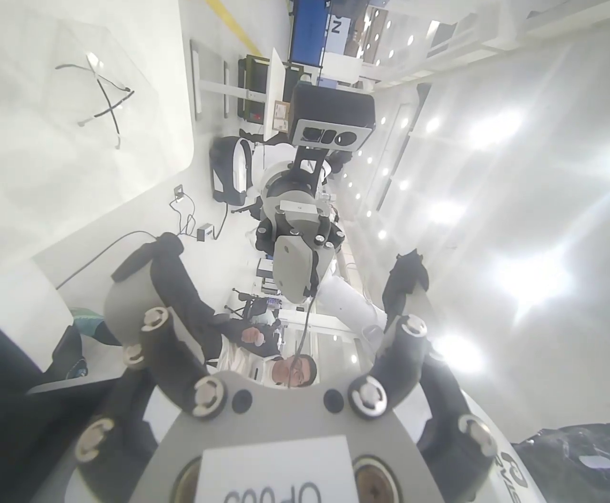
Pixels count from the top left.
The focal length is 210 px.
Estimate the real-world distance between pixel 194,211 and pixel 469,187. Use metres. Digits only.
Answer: 4.306
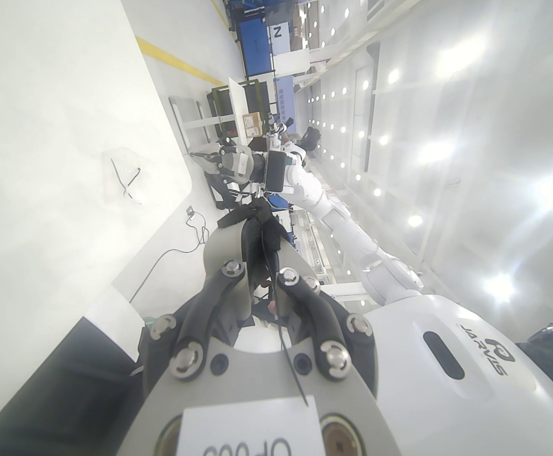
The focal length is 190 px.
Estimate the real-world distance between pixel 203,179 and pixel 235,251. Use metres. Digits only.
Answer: 2.386
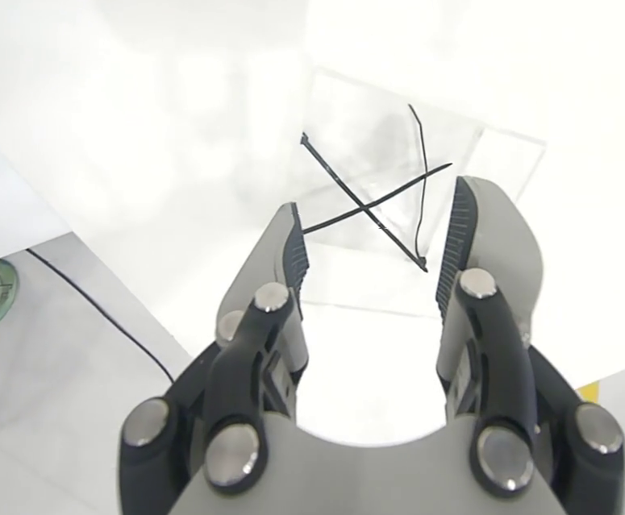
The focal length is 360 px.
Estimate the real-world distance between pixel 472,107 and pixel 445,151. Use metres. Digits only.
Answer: 0.024
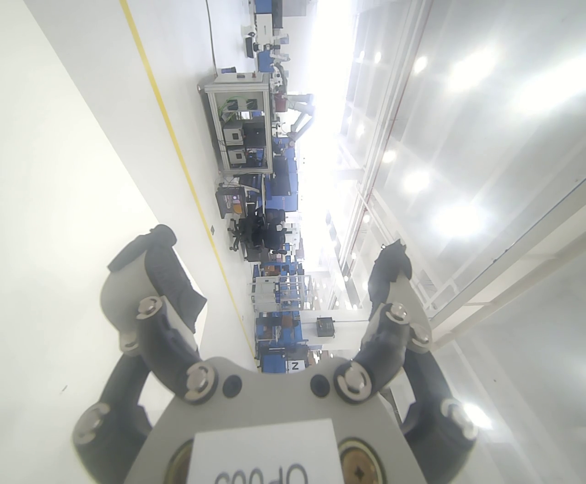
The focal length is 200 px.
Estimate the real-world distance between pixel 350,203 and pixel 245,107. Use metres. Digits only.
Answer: 5.910
